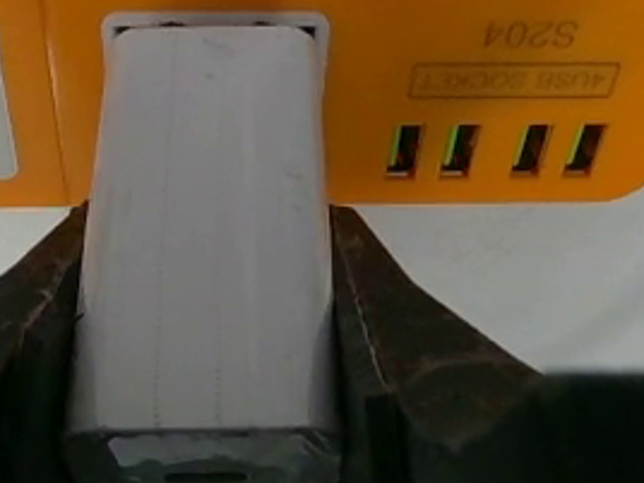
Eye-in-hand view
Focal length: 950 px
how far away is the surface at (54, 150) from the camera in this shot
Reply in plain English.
It's roughly 0.151 m from the lens.

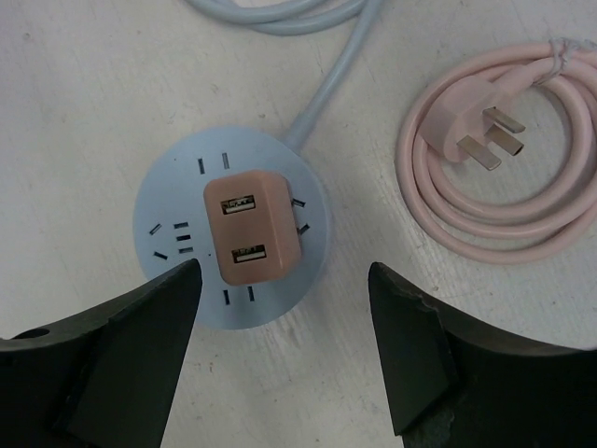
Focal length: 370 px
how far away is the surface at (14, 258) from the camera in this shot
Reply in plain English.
It's roughly 0.231 m from the lens.

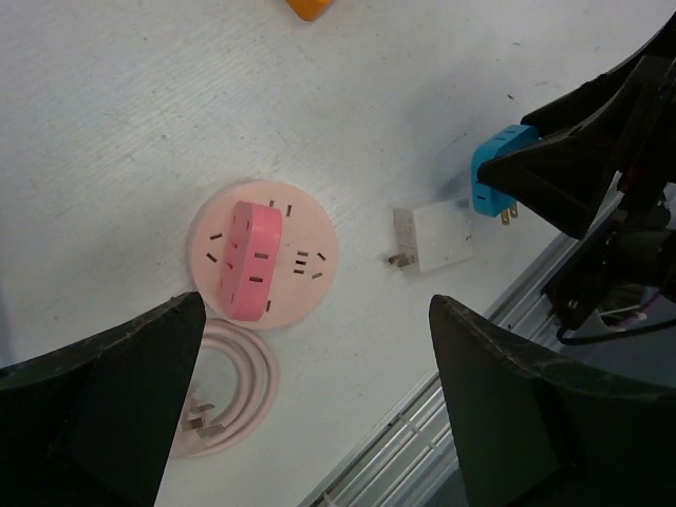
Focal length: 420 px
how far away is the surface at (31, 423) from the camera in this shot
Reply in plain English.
It's roughly 0.066 m from the lens.

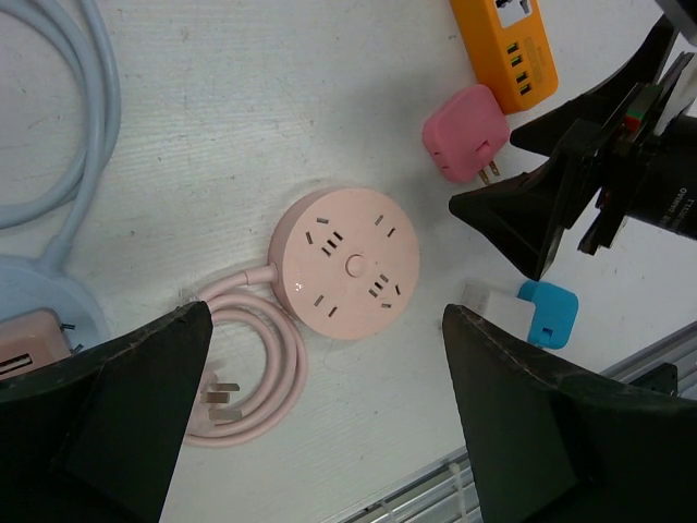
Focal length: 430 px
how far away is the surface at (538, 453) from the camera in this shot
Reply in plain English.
It's roughly 0.078 m from the lens.

